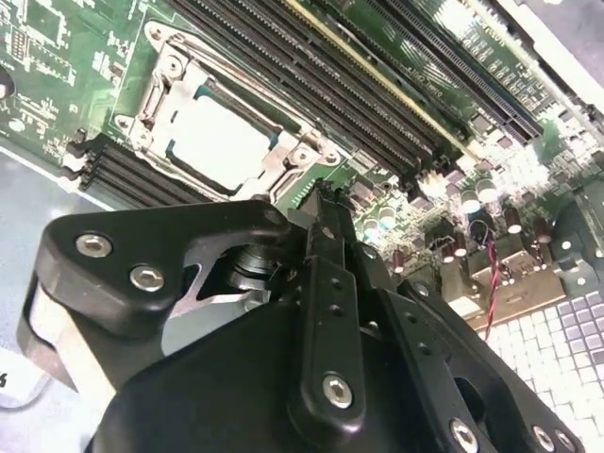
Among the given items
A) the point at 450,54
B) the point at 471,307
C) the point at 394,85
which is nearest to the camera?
the point at 450,54

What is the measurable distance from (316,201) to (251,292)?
47 millimetres

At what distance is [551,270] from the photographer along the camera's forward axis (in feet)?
0.592

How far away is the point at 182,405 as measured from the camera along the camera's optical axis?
0.182 ft

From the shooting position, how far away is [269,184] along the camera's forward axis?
19.7 centimetres

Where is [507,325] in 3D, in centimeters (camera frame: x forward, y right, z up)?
(18.7, 10.4, -5.0)

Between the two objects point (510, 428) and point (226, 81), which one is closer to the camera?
point (510, 428)

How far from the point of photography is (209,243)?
90 mm

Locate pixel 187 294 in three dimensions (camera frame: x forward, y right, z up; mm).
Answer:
(91, -28, -17)

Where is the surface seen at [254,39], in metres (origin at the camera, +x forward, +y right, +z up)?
(0.149, -0.018, 0.074)

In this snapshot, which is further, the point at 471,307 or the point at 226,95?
the point at 471,307

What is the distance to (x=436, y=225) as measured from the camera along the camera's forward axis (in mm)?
201

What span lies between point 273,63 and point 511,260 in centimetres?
14.8

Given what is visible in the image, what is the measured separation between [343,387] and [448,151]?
12.4 cm

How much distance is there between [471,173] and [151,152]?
162 mm

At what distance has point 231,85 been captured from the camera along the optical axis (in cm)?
16.3

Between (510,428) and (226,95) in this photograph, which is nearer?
(510,428)

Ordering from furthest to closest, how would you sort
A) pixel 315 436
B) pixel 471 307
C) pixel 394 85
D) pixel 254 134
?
pixel 471 307, pixel 254 134, pixel 394 85, pixel 315 436

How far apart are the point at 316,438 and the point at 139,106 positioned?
177 millimetres

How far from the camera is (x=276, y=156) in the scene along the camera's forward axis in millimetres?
182

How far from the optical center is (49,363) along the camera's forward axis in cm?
7.7

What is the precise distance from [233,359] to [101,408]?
2.4cm

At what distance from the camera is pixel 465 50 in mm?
138
